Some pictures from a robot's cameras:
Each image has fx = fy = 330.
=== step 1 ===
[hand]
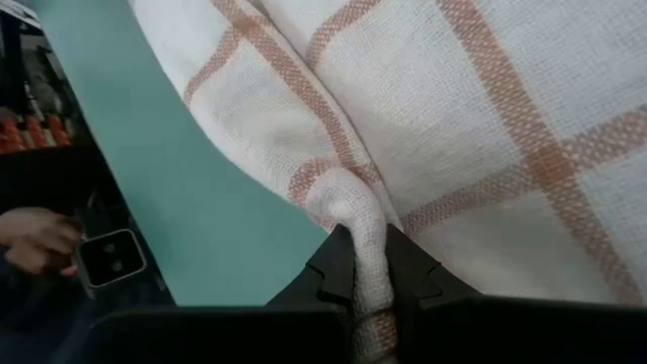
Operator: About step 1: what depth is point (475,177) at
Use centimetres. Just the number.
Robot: 10.6
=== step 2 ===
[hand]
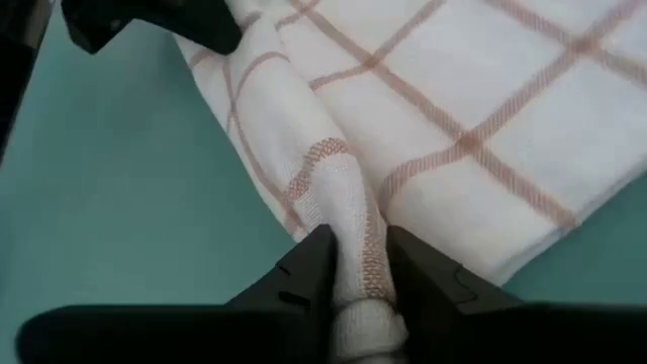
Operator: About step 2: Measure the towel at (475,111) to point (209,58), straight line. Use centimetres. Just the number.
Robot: 14.1
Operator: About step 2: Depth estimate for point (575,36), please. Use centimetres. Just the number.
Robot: 12.3
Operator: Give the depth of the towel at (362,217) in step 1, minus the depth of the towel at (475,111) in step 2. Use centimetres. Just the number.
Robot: -4.0
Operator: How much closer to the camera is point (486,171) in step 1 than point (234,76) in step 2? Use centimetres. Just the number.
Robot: 5.8
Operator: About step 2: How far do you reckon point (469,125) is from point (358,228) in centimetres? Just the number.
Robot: 6.9
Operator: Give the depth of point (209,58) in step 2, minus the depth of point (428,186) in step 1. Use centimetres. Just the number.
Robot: 6.6
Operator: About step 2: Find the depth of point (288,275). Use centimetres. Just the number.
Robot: 7.0
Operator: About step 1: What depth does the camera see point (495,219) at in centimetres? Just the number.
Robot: 10.8
